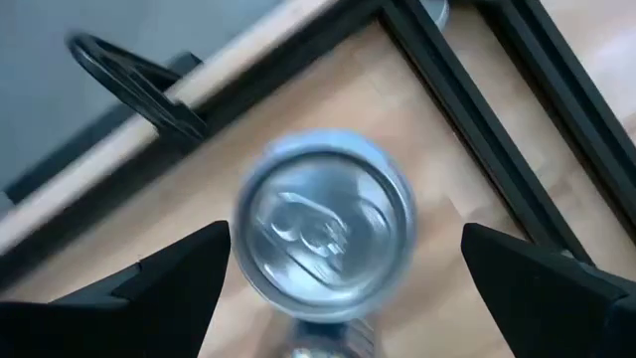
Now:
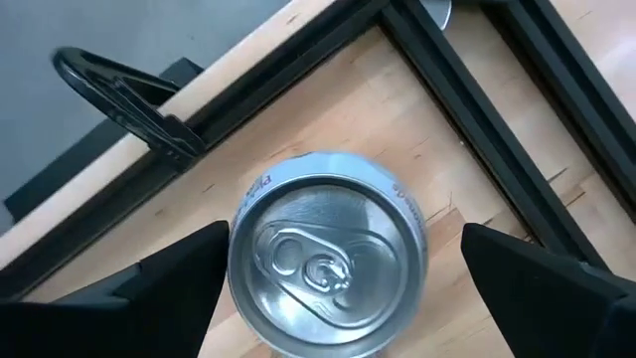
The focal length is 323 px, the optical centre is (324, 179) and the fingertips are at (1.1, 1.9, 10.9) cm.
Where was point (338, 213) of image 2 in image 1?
[334, 182]
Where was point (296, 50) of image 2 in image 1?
[299, 40]
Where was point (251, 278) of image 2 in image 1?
[254, 244]
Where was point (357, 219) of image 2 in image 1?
[351, 188]
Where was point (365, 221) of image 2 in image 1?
[358, 190]
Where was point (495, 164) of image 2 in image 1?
[486, 157]
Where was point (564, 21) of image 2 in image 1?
[553, 21]
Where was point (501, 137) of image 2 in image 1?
[492, 131]
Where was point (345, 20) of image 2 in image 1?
[346, 13]
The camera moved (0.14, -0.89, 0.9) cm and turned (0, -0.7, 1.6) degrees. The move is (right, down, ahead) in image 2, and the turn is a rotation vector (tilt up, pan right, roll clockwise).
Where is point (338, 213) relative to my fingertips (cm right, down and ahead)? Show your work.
Match in image 1: (334, 182)
Lens distortion: small
With the camera's turn undone = (334, 182) rotated by (0, 0.7, -1.6) degrees = (338, 182)
Shift in y = 182 - 213 = -31 px
Pixels from centre = 182 - 179 = 3 px
Depth = (focal length * move down - pixels from centre * move ahead) / shift = (323 * (-0.89) - 3 * 0.9) / (-31) = (-287.47 - 2.7) / (-31) = -290.17 / (-31) = 9.4 cm
Right of the camera = (x - centre x) * depth / focal length = (338 - 324) * 9.4 / 323 = 0.4 cm
Down from the camera = (y - centre y) * depth / focal length = (213 - 179) * 9.4 / 323 = 1.0 cm
Offset = (right, down, depth) - fingertips = (0.4, 1.0, 9.4) - (1.1, 1.9, 10.9) = (-0.7, -0.9, -1.5) cm
Between the fingers? maybe
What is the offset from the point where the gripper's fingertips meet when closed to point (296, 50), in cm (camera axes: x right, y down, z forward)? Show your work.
Match in image 1: (299, 40)
Lens distortion: small
With the camera's turn undone = (299, 40) rotated by (0, 0.7, -1.6) degrees = (299, 41)
Shift in y = 41 - 50 = -9 px, too small to triangulate
Depth ~ 20.0 cm
Right of the camera = (x - centre x) * depth / focal length = (296 - 324) * 20.0 / 323 = -1.7 cm
Down from the camera = (y - centre y) * depth / focal length = (50 - 179) * 20.0 / 323 = -8.0 cm
Offset = (right, down, depth) - fingertips = (-1.7, -8.0, 20.0) - (1.1, 1.9, 10.9) = (-2.8, -9.9, 9.1) cm
Between the fingers? no
